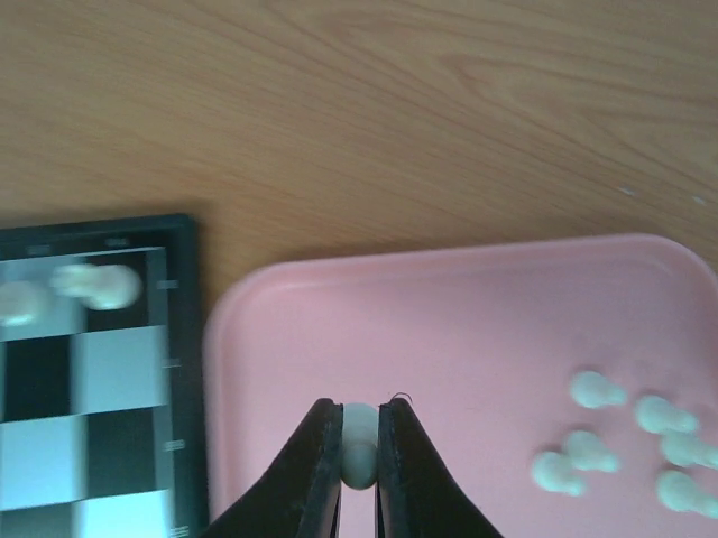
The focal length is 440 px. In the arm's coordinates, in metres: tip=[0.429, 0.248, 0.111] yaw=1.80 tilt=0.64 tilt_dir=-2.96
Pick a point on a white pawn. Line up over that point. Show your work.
White pawn: pixel (656, 415)
Going straight down, the gripper lands at: (364, 423)
Offset right in the picture: about 0.128 m
Offset up in the picture: about -0.010 m
Picture right, in the arm's axes = (cos(yaw), sin(yaw)) = (cos(1.80), sin(1.80)) = (-0.227, 0.974)
Picture up, in the arm's axes = (-sin(yaw), cos(yaw)) = (-0.974, -0.227)
Move = offset right * picture right + offset up * picture up = 0.128 * (-0.227, 0.974) + (-0.010) * (-0.974, -0.227) = (-0.019, 0.127) m
Target = tip + move = (0.429, 0.248) + (-0.019, 0.127) = (0.410, 0.375) m
Distance to move = sqrt((-0.019)^2 + 0.127^2) = 0.128 m
Lined up before moving (within 0.02 m)? 0.128 >= 0.02, so no
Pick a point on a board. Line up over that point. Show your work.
Board: pixel (103, 414)
Going straight down, the gripper lands at: (364, 423)
Offset right in the picture: about -0.099 m
Offset up in the picture: about -0.010 m (as if seen from straight overhead; perspective puts the point's pixel above the landing spot)
Picture right, in the arm's axes = (cos(yaw), sin(yaw)) = (cos(1.80), sin(1.80)) = (-0.227, 0.974)
Picture up, in the arm's axes = (-sin(yaw), cos(yaw)) = (-0.974, -0.227)
Move = offset right * picture right + offset up * picture up = -0.099 * (-0.227, 0.974) + (-0.010) * (-0.974, -0.227) = (0.032, -0.094) m
Target = tip + move = (0.429, 0.248) + (0.032, -0.094) = (0.461, 0.154) m
Distance to move = sqrt(0.032^2 + (-0.094)^2) = 0.099 m
Lined up before moving (within 0.02 m)? 0.099 >= 0.02, so no
